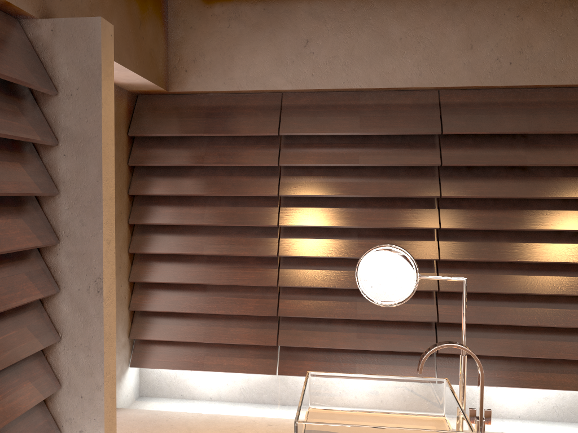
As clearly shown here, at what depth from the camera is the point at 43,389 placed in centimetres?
186

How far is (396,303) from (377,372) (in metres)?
1.84

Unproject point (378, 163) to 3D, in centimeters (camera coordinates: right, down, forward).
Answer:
(54, -32, 303)

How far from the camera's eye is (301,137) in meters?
3.18

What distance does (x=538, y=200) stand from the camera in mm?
3013

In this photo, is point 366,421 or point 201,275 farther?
point 201,275

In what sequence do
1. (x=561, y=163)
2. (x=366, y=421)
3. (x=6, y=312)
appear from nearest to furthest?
(x=366, y=421)
(x=6, y=312)
(x=561, y=163)

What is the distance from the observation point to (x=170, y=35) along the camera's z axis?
3.23 metres

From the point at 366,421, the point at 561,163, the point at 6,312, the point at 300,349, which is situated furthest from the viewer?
the point at 300,349

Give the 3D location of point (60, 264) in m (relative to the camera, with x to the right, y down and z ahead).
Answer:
(-0.88, 0.19, 1.94)

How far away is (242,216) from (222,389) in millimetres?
1211

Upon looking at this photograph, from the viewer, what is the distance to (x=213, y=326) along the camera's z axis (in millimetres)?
3251

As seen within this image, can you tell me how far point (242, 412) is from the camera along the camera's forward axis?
3.23 meters

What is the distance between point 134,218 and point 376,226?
1.55 meters

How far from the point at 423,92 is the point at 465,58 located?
307 mm

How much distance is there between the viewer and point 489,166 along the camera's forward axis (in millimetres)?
2963

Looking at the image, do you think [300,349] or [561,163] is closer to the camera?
[561,163]

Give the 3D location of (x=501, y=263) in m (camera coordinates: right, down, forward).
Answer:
(1.30, 0.28, 3.05)

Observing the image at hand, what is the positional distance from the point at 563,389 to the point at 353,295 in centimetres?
133

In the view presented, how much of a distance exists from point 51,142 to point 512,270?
2.59 m

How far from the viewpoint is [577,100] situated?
298 centimetres

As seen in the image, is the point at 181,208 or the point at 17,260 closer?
the point at 17,260

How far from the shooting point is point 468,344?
119 inches
